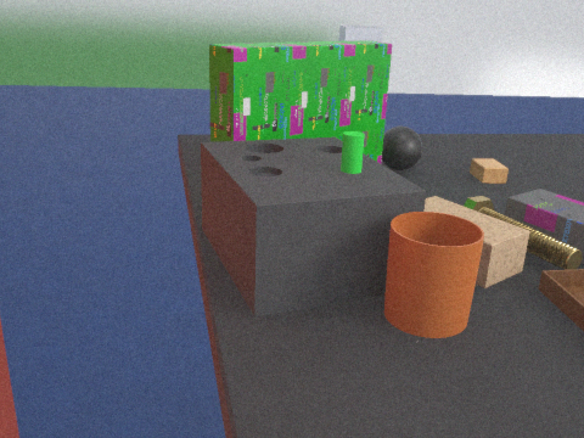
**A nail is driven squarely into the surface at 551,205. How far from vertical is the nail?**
1 deg

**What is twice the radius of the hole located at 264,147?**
3 cm

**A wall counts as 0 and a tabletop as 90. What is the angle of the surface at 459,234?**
1 deg

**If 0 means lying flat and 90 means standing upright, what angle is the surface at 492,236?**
0 deg

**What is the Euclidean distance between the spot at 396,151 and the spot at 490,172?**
11 cm

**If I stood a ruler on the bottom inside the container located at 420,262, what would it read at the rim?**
6 cm

